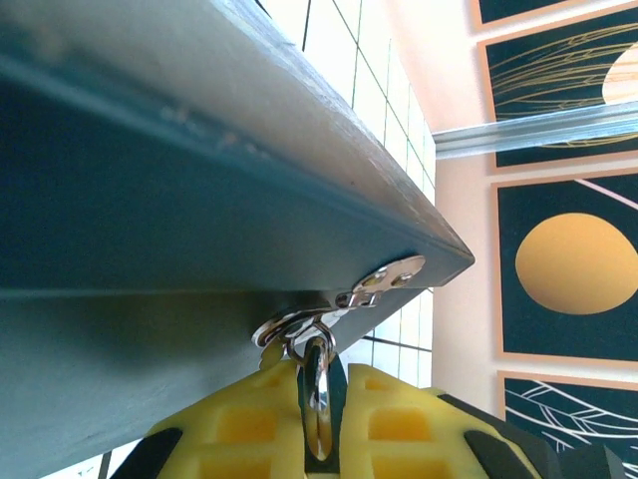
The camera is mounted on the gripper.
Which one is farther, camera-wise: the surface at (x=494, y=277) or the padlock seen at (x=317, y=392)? In terms of distance to the camera, between the surface at (x=494, y=277) and the padlock seen at (x=317, y=392) the larger belongs to the surface at (x=494, y=277).
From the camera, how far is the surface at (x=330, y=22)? Looking through the camera, the surface at (x=330, y=22) is about 36.2 centimetres away.
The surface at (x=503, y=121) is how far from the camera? From where the picture was taken, the surface at (x=503, y=121) is about 75.1 centimetres away.
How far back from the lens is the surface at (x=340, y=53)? The surface at (x=340, y=53) appears at a camera distance of 38.0 centimetres.
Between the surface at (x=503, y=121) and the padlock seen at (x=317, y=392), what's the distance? The straight-line distance between the surface at (x=503, y=121) and the padlock seen at (x=317, y=392) is 80.9 centimetres.
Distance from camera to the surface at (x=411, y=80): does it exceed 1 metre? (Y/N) N
